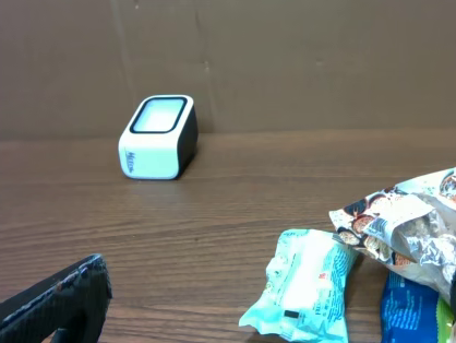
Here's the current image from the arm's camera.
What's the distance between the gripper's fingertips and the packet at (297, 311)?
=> 18.1 centimeters.
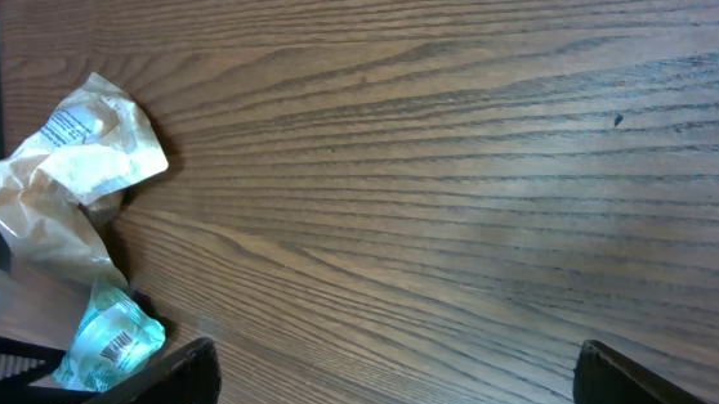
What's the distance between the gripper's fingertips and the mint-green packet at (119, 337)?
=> 30.4 centimeters.
